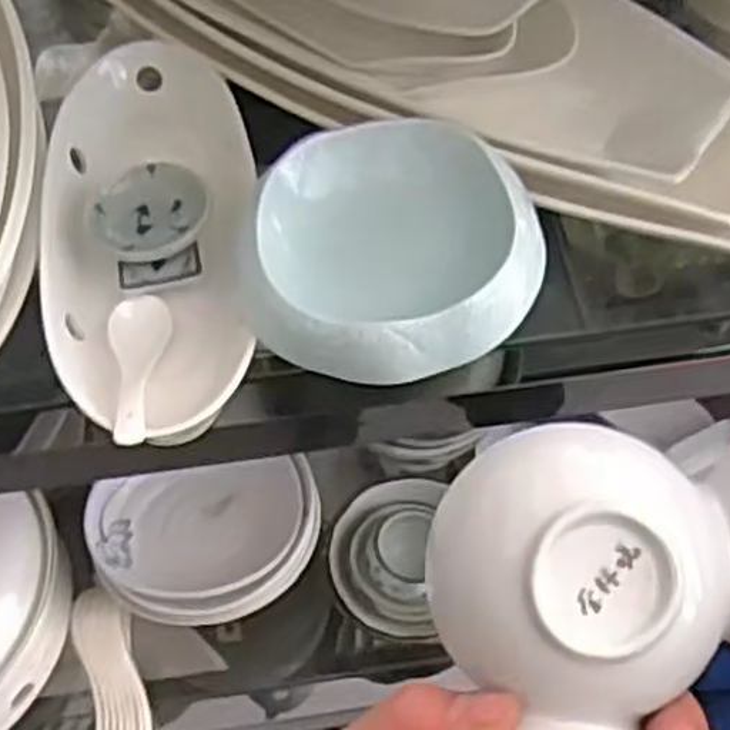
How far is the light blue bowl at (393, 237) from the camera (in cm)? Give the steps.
Endpoints: (239, 251), (546, 251)
Physical span ≈ 18.9 cm
Apparent span = 546 - 239 = 307 px
Focal length ≈ 1010 px
Depth = focal length · physical span / apparent span = 1010 · 18.9 / 307 = 62.2 cm
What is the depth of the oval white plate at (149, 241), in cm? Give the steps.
Endpoints: (154, 40), (154, 445)
Physical span ≈ 27.6 cm
Apparent span = 445 - 40 = 405 px
Depth = focal length · physical span / apparent span = 1010 · 27.6 / 405 = 68.8 cm
